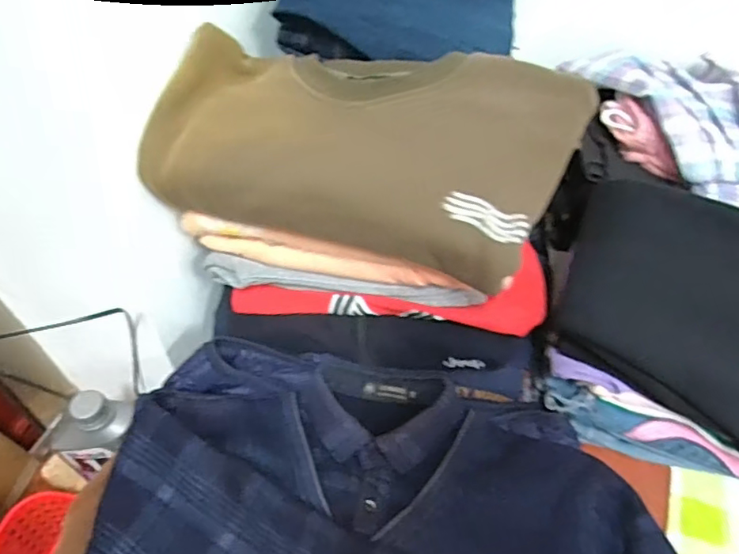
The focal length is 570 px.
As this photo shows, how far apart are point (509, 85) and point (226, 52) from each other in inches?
11.25

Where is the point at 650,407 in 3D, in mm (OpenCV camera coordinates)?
(276, 128, 559)

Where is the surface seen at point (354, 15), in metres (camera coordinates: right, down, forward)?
(-0.016, -0.277, 0.604)

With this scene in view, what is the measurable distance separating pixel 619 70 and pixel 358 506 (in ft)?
1.871

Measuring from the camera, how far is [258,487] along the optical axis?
0.525 metres

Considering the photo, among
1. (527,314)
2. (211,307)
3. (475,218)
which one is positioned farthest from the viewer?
(211,307)

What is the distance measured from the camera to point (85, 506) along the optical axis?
20.17 inches

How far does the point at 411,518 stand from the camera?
523 mm

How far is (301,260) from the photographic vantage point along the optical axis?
23.83 inches

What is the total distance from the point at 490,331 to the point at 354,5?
1.224ft

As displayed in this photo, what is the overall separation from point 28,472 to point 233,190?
724 millimetres

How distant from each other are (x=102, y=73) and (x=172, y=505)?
485 mm

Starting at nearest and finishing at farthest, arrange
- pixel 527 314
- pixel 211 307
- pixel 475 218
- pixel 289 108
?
pixel 475 218, pixel 289 108, pixel 527 314, pixel 211 307

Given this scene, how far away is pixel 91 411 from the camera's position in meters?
0.668

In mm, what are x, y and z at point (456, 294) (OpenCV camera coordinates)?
(94, 18, 610)

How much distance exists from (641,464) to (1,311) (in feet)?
2.663

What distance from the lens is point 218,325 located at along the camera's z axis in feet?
2.259

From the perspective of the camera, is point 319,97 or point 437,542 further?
point 319,97

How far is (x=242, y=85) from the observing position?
574 millimetres

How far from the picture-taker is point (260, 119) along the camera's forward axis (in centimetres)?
54.3

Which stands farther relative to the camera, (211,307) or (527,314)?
(211,307)

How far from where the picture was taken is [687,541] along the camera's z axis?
56.9 centimetres

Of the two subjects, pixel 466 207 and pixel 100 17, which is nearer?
pixel 466 207
